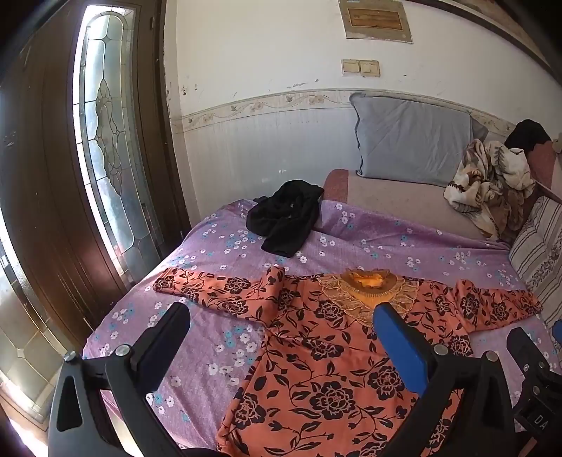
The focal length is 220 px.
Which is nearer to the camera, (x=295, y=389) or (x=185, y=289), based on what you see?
(x=295, y=389)

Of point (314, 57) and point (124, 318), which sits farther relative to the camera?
point (314, 57)

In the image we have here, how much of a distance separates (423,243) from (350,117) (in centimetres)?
61.6

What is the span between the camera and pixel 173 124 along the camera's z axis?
0.996 meters

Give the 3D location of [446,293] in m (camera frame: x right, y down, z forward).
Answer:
(0.452, 0.140, 0.442)

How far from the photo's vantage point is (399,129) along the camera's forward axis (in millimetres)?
678

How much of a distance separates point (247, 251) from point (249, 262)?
62 mm

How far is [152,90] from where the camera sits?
2.596ft

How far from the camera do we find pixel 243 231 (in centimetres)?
83.8

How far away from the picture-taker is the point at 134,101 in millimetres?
716

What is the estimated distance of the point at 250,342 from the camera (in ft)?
1.352

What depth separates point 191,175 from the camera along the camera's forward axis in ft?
3.985

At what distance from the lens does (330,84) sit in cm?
76.3

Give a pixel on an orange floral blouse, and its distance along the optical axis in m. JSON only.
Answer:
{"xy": [316, 355], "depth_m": 0.365}

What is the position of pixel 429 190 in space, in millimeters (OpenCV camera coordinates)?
(583, -203, 679)

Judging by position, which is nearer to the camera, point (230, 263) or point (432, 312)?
point (432, 312)

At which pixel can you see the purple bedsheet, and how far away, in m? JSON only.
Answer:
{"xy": [218, 337], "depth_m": 0.423}

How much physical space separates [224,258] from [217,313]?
247mm

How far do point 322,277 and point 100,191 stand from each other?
0.966 metres
